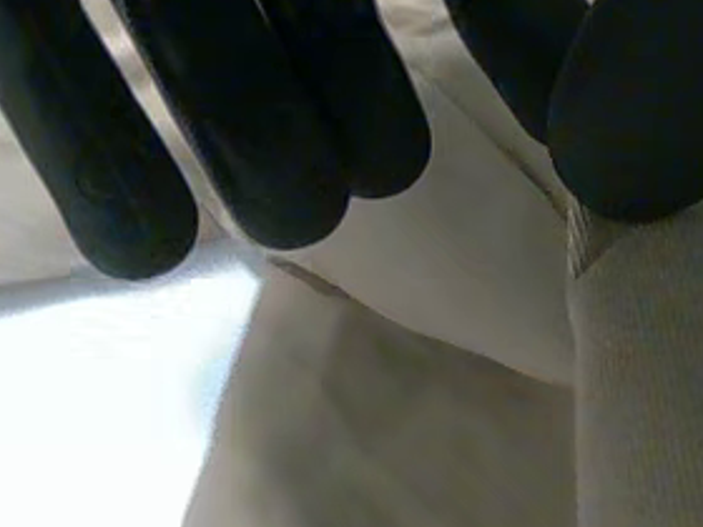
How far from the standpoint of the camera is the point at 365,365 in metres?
0.17

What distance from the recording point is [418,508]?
154mm

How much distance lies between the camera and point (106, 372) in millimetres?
224

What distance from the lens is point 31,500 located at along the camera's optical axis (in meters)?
0.21

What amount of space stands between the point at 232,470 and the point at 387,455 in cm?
2.8

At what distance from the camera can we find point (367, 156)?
0.434ft

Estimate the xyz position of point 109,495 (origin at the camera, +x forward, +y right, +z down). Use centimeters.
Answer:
(19.9, -4.8, 4.6)

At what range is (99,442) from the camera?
0.21m

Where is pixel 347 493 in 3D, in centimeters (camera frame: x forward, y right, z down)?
(15.9, 0.0, 3.7)

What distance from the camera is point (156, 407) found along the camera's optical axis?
0.21 m

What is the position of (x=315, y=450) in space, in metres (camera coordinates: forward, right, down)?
(0.165, -0.006, 0.031)

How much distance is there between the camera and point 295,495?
0.16 metres

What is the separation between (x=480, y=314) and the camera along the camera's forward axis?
0.16m
